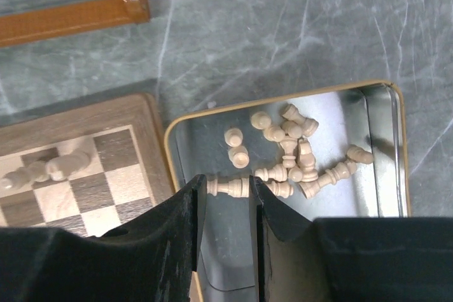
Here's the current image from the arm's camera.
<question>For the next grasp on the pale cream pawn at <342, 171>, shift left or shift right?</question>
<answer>right</answer>
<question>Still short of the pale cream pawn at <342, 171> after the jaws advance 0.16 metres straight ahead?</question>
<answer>no</answer>
